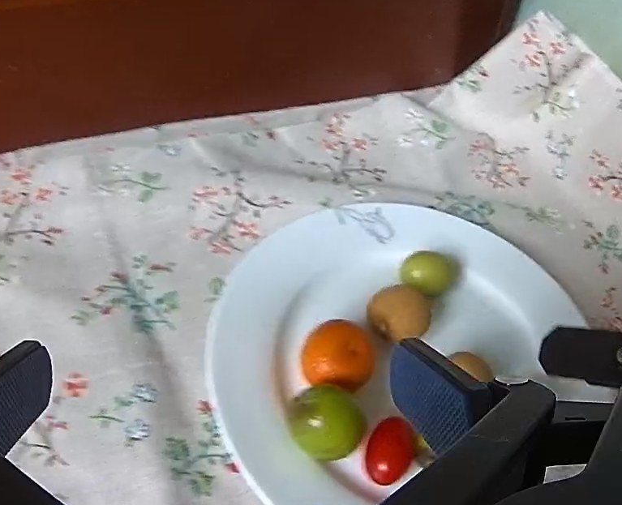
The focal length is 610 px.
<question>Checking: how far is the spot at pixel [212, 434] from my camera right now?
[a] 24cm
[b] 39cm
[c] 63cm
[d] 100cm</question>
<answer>[a]</answer>
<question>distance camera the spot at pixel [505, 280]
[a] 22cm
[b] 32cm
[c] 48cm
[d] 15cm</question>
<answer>[b]</answer>
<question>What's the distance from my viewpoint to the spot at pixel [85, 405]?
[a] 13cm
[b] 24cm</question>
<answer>[b]</answer>
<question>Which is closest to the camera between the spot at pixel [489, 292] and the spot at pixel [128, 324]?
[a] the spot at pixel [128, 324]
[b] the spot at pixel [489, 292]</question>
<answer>[a]</answer>
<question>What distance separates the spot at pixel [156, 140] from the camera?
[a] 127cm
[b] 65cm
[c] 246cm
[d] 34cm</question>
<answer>[d]</answer>
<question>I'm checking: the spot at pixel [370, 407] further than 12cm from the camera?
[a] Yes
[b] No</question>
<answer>[a]</answer>
